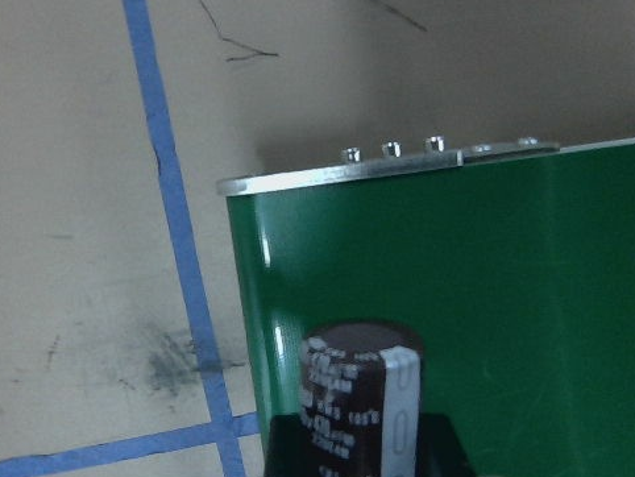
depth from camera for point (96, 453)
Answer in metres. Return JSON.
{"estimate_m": 0.288}

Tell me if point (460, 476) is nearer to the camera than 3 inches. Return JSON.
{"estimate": false}

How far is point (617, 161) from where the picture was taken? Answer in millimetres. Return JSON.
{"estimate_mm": 208}

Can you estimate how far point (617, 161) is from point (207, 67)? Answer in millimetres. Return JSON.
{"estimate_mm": 168}

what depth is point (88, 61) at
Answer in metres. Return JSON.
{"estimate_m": 0.265}

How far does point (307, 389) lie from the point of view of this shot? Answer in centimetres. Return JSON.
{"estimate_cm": 15.1}

